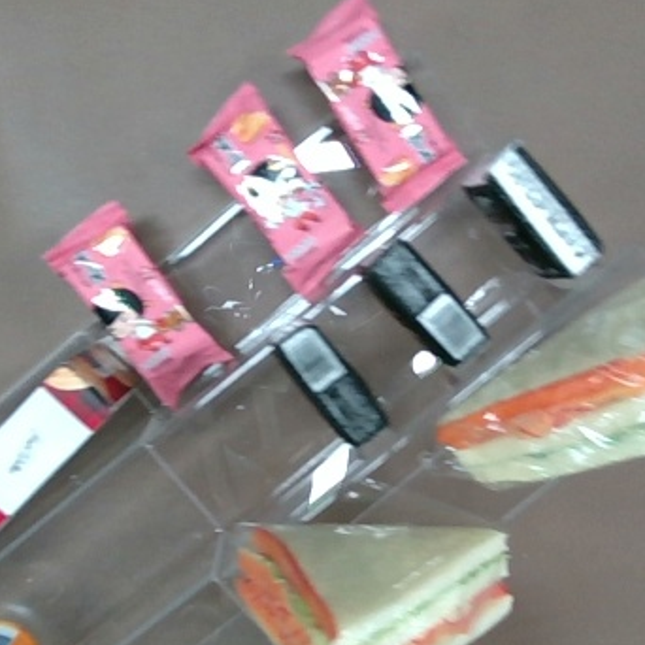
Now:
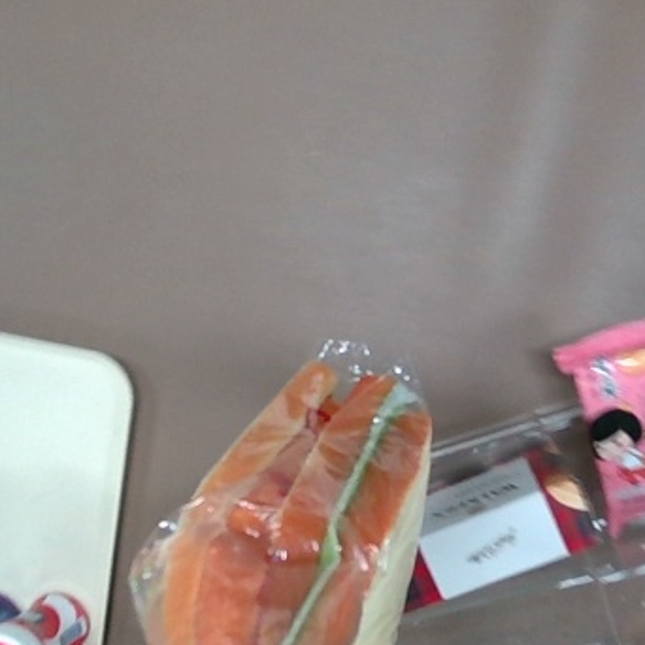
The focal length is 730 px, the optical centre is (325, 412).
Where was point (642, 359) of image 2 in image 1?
[114, 238]
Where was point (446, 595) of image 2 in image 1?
[8, 511]
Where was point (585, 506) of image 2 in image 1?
[86, 383]
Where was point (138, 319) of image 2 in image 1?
out of view
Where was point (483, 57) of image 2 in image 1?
out of view
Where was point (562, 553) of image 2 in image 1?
[87, 434]
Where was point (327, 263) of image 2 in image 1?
out of view
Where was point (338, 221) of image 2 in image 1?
out of view
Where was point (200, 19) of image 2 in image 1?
out of view
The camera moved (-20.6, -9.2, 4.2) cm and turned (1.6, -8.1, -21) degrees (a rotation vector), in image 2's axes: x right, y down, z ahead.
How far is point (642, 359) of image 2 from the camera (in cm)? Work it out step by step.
Same point in image 1: (114, 238)
Lens distortion: small
Corrected for the turn = (114, 238) rotated by (-1.6, 8.1, 21) degrees = (290, 219)
Disparity in x = 290 - 642 = -352 px
Pixels from centre = 290 - 325 = -35 px
Depth = (focal length × move right - pixels from centre × move ahead) / disparity = (730 × (-20.6) - (-35) × 4.2) / (-352) = (-15038 - (-147)) / (-352) = -14891 / (-352) = 42.3 cm
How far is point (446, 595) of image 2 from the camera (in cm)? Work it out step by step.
Same point in image 1: (8, 511)
Lens distortion: small
Corrected for the turn = (8, 511) rotated by (-1.6, 8.1, 21) degrees = (105, 429)
Disparity in x = 105 - 446 = -341 px
Pixels from centre = 105 - 325 = -220 px
Depth = (focal length × move right - pixels from centre × move ahead) / disparity = (730 × (-20.6) - (-220) × 4.2) / (-341) = (-15038 - (-924)) / (-341) = -14114 / (-341) = 41.4 cm
